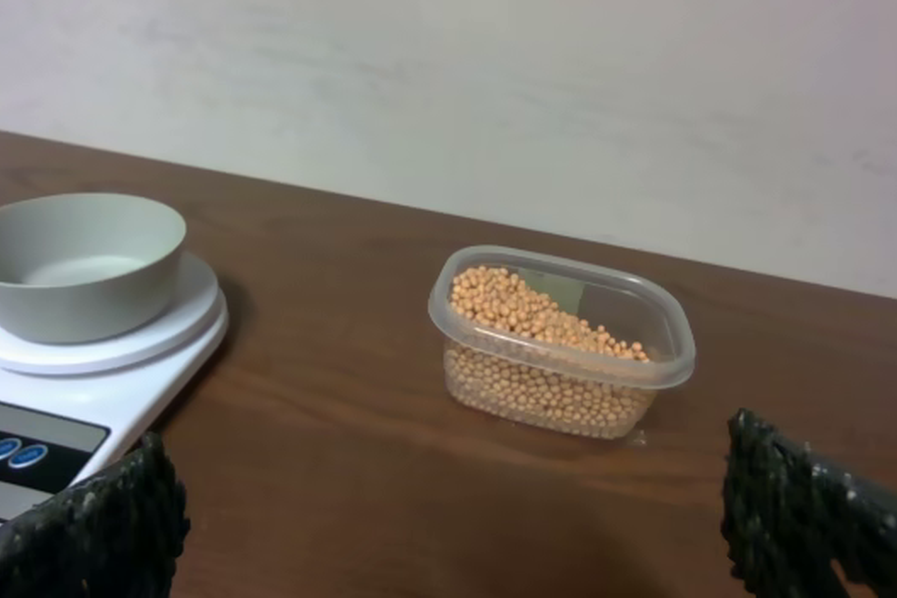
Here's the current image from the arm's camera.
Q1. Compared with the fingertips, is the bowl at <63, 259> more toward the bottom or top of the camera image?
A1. top

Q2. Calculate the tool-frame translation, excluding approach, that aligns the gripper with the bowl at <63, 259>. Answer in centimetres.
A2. left: 24.9; down: 6.0

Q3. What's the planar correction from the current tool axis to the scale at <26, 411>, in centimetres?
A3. left: 21.3; down: 10.3

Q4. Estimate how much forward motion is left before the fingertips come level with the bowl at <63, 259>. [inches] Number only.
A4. 10.3

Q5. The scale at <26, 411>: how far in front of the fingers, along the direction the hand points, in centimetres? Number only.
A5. 15.6

